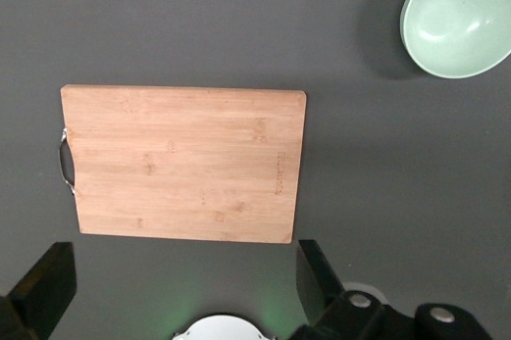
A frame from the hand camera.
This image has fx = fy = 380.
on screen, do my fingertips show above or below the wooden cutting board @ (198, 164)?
below
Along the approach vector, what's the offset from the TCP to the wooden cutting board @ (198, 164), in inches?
14.7 inches
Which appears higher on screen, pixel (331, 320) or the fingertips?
the fingertips
